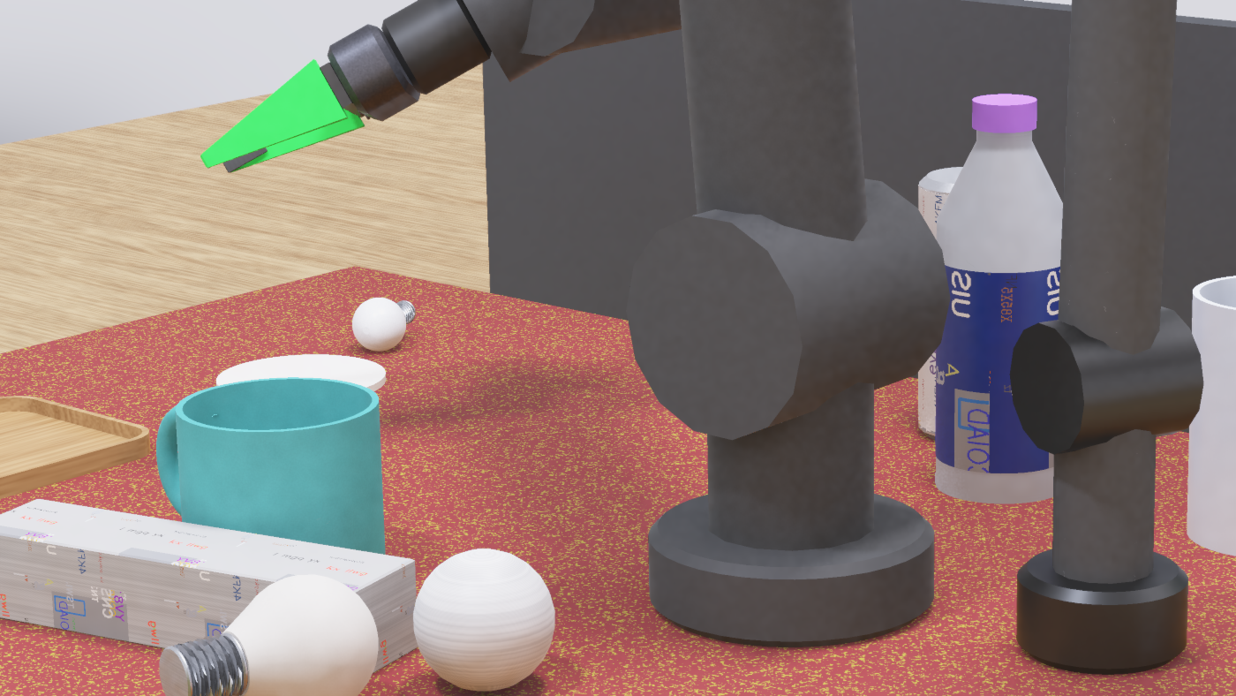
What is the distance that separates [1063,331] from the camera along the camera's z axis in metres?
1.230

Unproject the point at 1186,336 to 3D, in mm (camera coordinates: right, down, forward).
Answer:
(227, -4, 1244)

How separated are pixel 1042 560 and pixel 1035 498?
195 millimetres

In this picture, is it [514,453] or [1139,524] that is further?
[514,453]

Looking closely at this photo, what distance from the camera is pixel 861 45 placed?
6.058 ft

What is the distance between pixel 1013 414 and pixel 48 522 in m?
0.449

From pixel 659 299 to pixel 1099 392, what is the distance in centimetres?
19.0

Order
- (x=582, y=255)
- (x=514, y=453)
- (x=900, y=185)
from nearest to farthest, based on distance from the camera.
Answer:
(x=514, y=453) < (x=900, y=185) < (x=582, y=255)

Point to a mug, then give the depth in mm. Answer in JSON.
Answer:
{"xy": [278, 465], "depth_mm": 1327}

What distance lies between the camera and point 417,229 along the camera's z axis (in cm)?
569.1

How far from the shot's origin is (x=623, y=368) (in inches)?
68.15

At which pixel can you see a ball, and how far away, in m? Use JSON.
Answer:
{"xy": [484, 620], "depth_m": 1.220}

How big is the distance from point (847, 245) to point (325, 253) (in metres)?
4.281

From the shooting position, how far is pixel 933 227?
1.549m

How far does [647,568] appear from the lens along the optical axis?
4.578 feet

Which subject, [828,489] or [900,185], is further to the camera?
[900,185]

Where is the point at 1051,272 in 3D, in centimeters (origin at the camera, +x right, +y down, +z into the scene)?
(20.2, -3.5, 145.4)

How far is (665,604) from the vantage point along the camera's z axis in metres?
1.319

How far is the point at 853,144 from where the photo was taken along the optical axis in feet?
4.213
